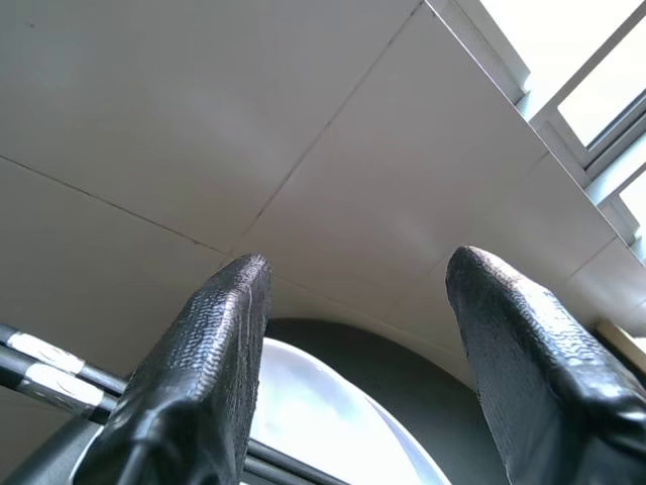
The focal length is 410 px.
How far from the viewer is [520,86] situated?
0.458 m

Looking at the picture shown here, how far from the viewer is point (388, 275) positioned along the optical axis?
0.439 meters

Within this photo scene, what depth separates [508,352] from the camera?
0.230 ft

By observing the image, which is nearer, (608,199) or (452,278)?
(452,278)

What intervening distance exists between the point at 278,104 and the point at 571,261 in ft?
1.431

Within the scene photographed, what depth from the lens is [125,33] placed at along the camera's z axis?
0.796 ft

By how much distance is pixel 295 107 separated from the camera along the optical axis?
0.300 m

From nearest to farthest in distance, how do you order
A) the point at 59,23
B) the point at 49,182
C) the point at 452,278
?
the point at 452,278
the point at 59,23
the point at 49,182

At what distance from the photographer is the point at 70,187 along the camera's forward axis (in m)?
0.294

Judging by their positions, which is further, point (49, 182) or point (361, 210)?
point (361, 210)

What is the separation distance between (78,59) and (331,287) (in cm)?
28.8

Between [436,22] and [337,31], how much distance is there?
0.242 feet

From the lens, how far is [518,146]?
0.380 m

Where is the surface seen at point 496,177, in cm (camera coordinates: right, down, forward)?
(16.7, -5.9, 39.5)

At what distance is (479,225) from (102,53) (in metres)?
0.363

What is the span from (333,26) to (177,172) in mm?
152

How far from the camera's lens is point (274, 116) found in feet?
0.984

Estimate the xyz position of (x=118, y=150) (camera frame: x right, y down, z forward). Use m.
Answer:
(-0.143, -0.062, 0.285)

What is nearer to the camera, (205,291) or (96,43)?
(205,291)

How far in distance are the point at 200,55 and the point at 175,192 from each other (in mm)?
105

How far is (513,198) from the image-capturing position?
0.418 m

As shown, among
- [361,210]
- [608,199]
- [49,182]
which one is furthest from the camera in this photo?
[608,199]

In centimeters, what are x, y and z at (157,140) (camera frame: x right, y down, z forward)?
(-11.7, -6.9, 28.8)
